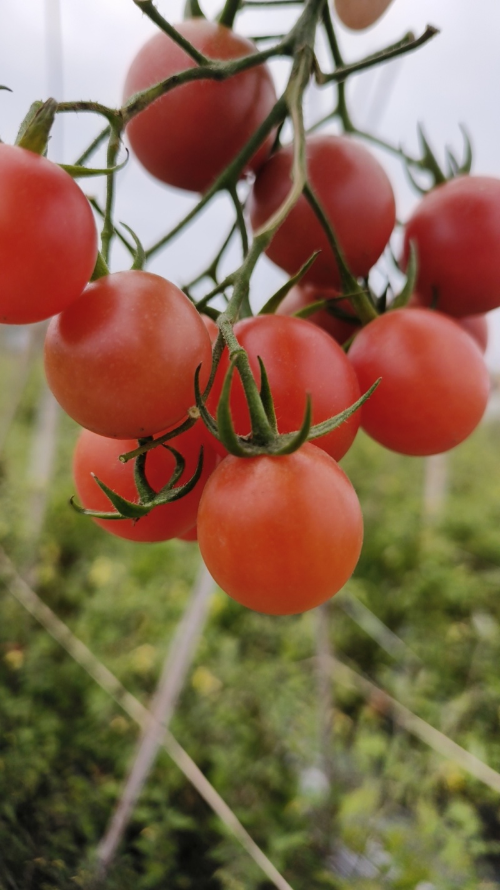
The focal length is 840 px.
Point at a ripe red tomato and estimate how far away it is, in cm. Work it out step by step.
Pixel: (197, 107)
Edges: (181, 188), (215, 22)
Apparent size = √((215 - 181)² + (188 - 22)²) = 169 px
True size ≈ 3.3 cm
Distance = focal length · true size / apparent size = 840 · 3.3 / 169 = 16.4 cm
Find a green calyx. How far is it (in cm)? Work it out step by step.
Pixel: (267, 427)
Edges: (198, 409), (347, 419)
Apparent size = √((347 - 198)² + (419 - 409)²) = 149 px
True size ≈ 2.1 cm
Distance = focal length · true size / apparent size = 840 · 2.1 / 149 = 11.8 cm
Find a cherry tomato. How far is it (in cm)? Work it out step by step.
Pixel: (280, 529)
Edges: (198, 539), (362, 521)
Apparent size = √((362 - 198)² + (539 - 521)²) = 165 px
True size ≈ 2.3 cm
Distance = focal length · true size / apparent size = 840 · 2.3 / 165 = 11.7 cm
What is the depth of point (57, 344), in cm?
12.0
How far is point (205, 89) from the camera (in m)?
0.16
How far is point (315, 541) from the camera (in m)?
0.12
